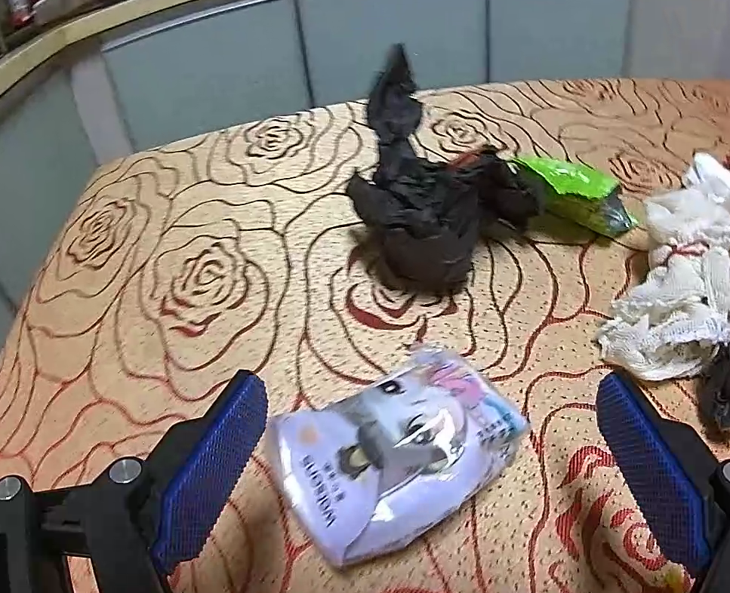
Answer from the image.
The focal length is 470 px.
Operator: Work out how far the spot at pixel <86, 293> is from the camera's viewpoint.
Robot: roughly 24 cm
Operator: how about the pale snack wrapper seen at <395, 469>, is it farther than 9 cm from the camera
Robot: yes
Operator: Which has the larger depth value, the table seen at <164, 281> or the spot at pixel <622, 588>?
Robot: the table seen at <164, 281>
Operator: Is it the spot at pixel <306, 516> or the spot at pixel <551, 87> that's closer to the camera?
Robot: the spot at pixel <306, 516>
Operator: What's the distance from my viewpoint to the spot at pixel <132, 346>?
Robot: roughly 20 cm
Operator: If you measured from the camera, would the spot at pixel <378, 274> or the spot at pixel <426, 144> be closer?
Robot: the spot at pixel <378, 274>
